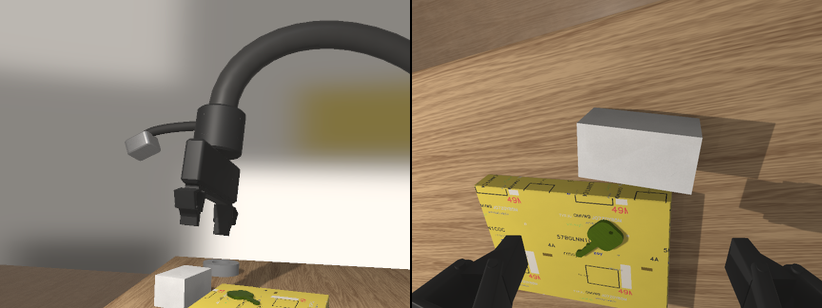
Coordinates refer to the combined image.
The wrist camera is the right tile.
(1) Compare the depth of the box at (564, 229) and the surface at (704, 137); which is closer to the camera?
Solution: surface at (704, 137)
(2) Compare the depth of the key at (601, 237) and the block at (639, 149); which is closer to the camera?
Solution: block
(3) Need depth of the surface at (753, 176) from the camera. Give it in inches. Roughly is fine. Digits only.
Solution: 8
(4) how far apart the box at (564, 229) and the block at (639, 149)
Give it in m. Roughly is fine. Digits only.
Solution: 0.12
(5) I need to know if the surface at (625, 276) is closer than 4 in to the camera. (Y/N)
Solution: N
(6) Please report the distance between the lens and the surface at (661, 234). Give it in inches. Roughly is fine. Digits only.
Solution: 9
